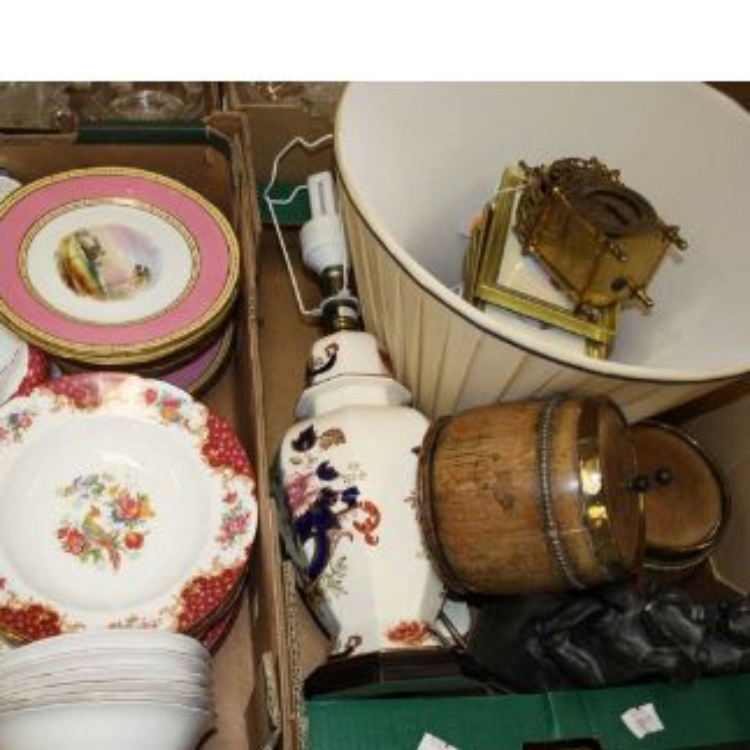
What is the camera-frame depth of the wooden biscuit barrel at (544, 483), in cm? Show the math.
Edges: (417, 494), (641, 495)
True size parallel to the image plane ≈ 19.3 cm
Size in the image = √((641 - 417)² + (495 - 494)²) = 224 px
Focal length ≈ 860 px
Depth = focal length · true size / size in the image = 860 · 19.3 / 224 = 74.1 cm
